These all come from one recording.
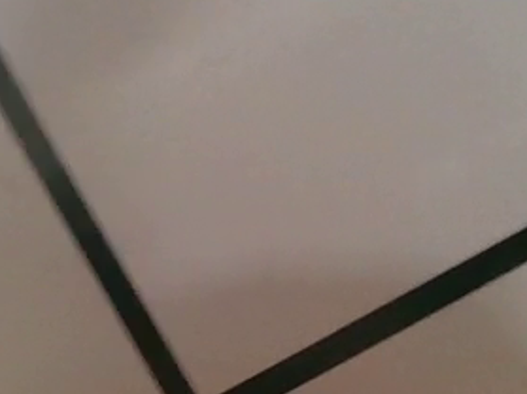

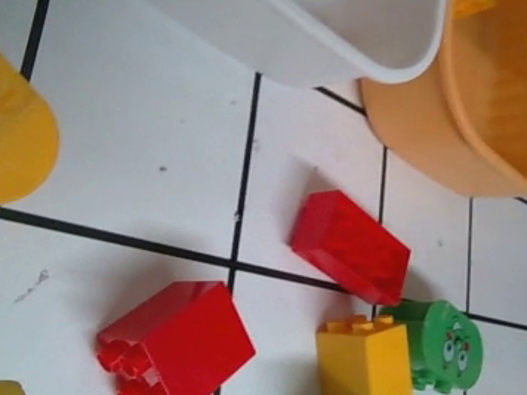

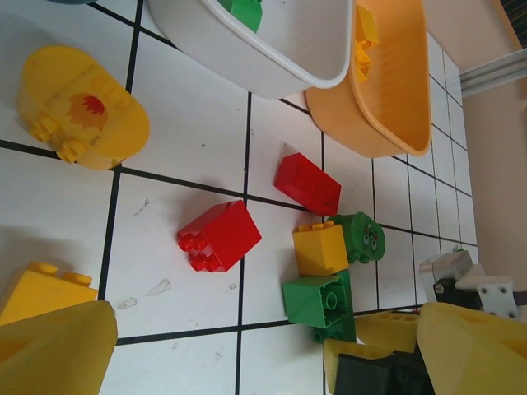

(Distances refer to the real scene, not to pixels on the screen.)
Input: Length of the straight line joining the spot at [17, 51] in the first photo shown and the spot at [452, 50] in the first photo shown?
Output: 0.054 m
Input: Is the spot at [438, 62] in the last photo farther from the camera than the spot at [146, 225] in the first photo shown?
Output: yes
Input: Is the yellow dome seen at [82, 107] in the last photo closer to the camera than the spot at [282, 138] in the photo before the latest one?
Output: yes
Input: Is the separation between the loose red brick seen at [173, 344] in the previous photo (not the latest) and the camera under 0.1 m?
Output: no
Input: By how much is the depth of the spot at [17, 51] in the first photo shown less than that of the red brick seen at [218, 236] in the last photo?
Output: 0.107 m
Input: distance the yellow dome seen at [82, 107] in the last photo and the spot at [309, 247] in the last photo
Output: 0.197 m
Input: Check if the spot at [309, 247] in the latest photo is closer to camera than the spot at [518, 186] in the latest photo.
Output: yes
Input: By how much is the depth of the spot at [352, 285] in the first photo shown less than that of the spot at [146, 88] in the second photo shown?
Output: 0.144 m
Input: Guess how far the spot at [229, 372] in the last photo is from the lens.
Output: 0.229 m
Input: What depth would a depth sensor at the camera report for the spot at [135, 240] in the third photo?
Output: 0.198 m
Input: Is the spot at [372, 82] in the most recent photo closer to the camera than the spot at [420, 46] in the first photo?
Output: no
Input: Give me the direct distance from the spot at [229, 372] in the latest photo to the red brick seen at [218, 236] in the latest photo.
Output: 0.103 m
